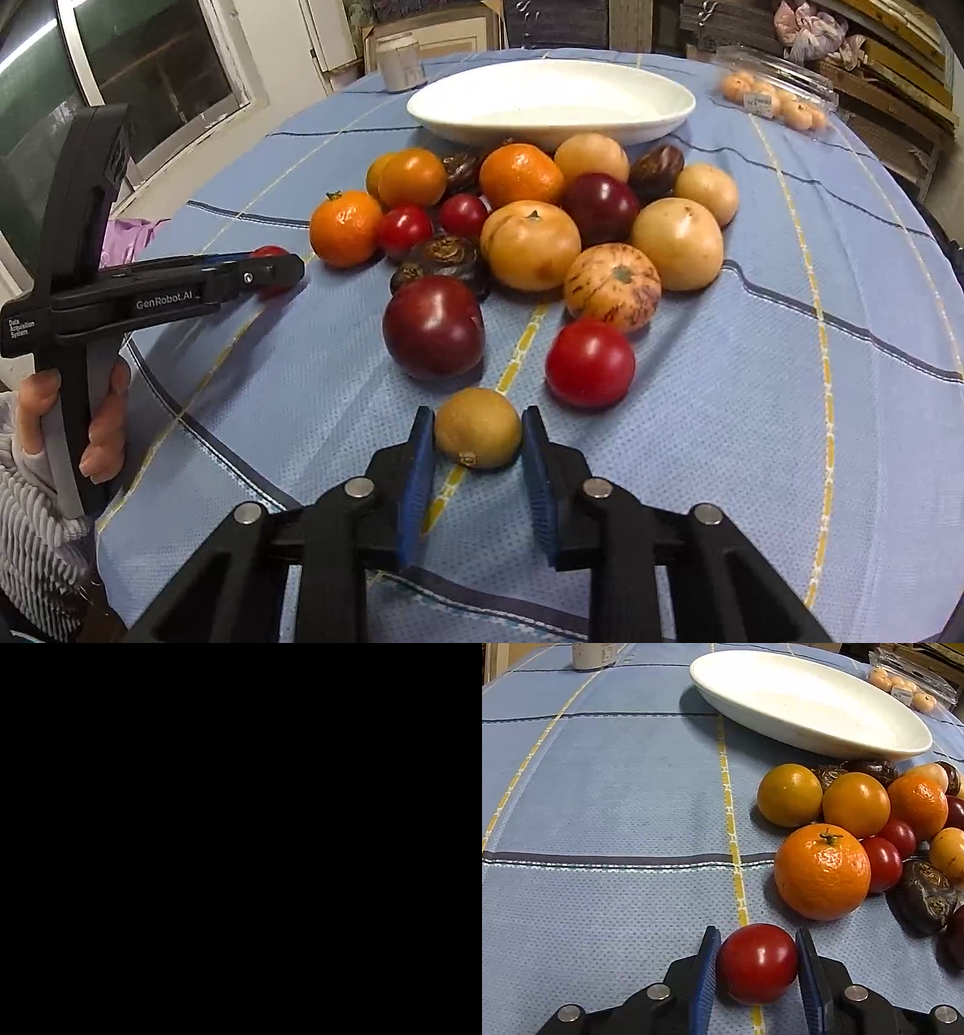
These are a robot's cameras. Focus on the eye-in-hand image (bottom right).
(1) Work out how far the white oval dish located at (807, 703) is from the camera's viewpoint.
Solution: Roughly 31.0 centimeters.
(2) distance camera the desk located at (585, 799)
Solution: Its depth is about 17.8 centimeters.
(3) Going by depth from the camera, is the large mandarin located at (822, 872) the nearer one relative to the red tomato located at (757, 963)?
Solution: No
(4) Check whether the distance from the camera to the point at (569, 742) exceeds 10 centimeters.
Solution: Yes
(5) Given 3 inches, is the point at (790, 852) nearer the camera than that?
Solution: No
